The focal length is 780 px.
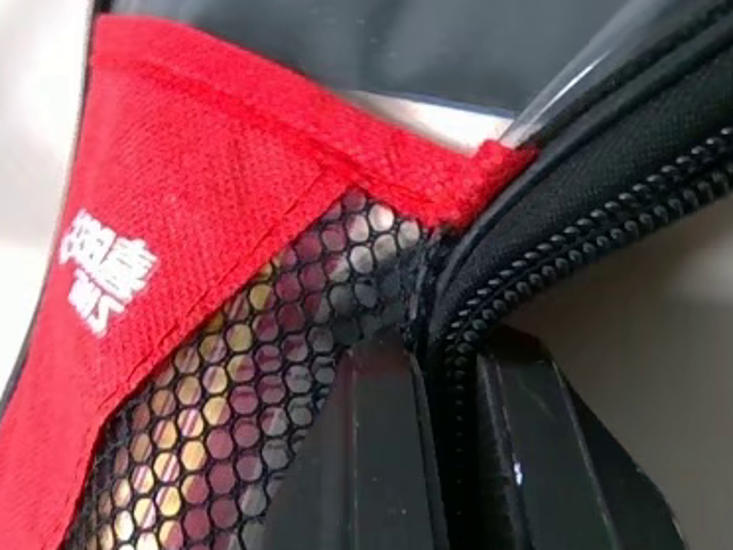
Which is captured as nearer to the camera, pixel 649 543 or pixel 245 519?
pixel 649 543

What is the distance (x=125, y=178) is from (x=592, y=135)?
77 millimetres

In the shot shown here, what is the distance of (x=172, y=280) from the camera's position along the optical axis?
0.114 m

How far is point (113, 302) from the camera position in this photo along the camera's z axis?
12.0cm

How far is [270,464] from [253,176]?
40 millimetres

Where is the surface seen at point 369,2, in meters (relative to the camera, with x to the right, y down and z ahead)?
(0.000, -0.042, 0.120)

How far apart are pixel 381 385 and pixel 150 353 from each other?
0.048 meters

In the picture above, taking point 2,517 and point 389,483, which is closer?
point 389,483

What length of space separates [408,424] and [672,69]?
0.040 m

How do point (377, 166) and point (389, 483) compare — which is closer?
point (389, 483)

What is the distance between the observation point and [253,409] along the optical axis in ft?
0.343

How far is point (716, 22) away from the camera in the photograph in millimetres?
69

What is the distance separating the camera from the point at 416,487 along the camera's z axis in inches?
2.61

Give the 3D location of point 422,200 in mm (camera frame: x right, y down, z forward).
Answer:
(7, -9, 95)

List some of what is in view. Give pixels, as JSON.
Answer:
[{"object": "mesh", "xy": [211, 499]}]

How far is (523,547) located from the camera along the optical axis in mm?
62

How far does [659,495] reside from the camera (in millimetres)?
67

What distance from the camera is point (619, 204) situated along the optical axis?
76 millimetres
